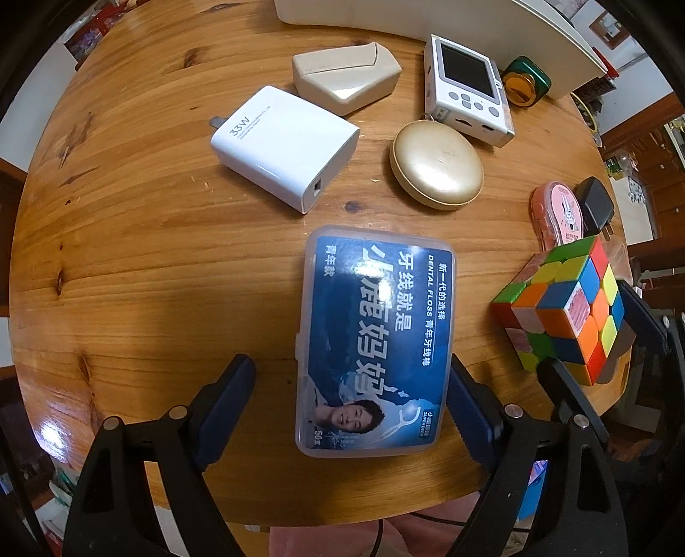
The spot at 322,336 and the spot at 435,207: which of them is farther from the lens?
Options: the spot at 322,336 | the spot at 435,207
Answer: the spot at 435,207
Please give distance of the spot at 322,336 from the spot at 423,77.
Options: 17.8 cm | 6.3 cm | 10.6 cm
Answer: 17.8 cm
As seen in the photo, which lies farther from the camera: the spot at 559,231 or the spot at 234,132?
Options: the spot at 559,231 | the spot at 234,132
Answer: the spot at 559,231
Tell me how far it is between the spot at 128,243 and the spot at 559,231.
Options: 24.8 cm | 37.2 cm
Answer: 24.8 cm
How far does the spot at 469,295 lie from the point of view of this shot?
Options: 5.6 cm | 12.3 cm | 2.6 cm
Answer: 12.3 cm
How much farther than the spot at 128,243 is the spot at 423,77 from the camera?
Options: 1.4 cm | 2.9 cm
Answer: 2.9 cm
What is the Euclidean distance between the spot at 435,207 and the spot at 234,132?
Options: 1.0 cm | 4.7 cm | 2.2 cm | 9.9 cm
Answer: 9.9 cm
